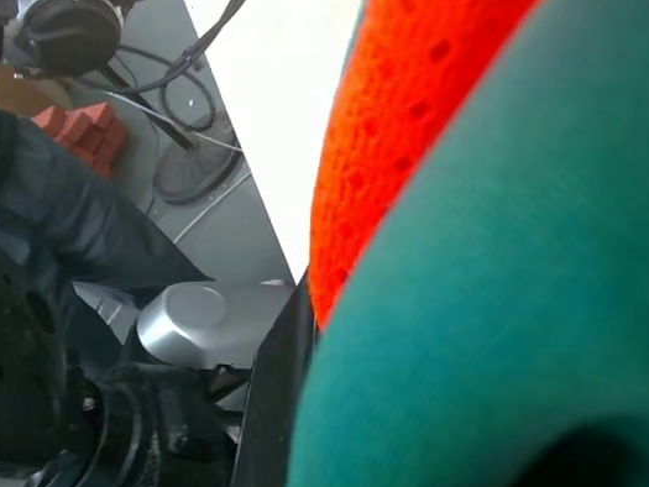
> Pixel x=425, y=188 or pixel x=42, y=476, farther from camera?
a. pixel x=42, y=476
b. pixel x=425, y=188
a.
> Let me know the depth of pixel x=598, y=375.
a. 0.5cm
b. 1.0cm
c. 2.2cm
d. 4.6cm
d.
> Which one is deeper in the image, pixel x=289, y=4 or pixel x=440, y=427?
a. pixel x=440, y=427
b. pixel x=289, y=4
b.
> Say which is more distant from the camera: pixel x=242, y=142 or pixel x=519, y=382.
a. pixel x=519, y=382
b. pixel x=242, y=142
b.
